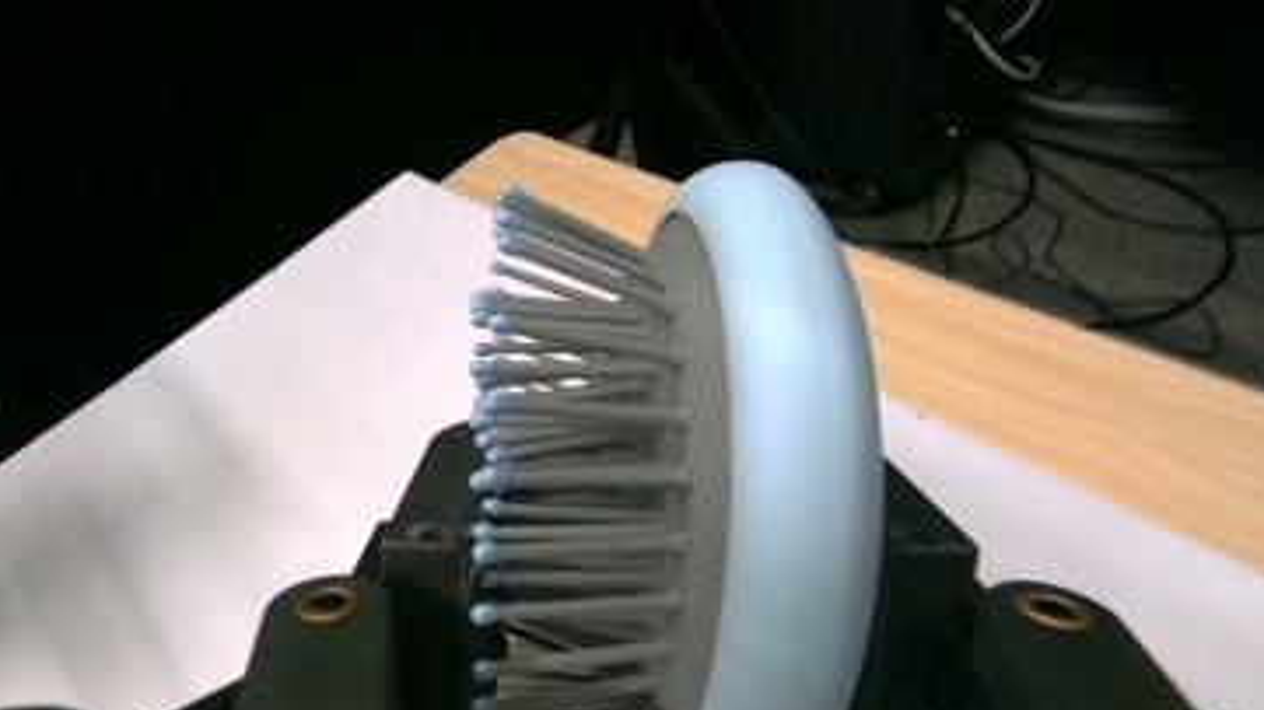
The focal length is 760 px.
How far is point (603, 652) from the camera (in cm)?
7.7
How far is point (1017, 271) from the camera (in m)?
1.250
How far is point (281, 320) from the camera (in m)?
0.481
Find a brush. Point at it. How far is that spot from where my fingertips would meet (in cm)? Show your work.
Where the fingertips would meet: pixel (626, 464), depth: about 11.2 cm
Brush: pixel (677, 480), depth: about 7.6 cm
Ahead = object depth - fingertip depth = 7.6 - 11.2 = -3.6 cm
Right of the fingertips: about 0.2 cm
Down from the fingertips: about 0.0 cm
Straight-line distance = sqrt(ahead^2 + right^2 + down^2) = sqrt((-3.6)^2 + 0.2^2 + 0.0^2) = 3.6 cm
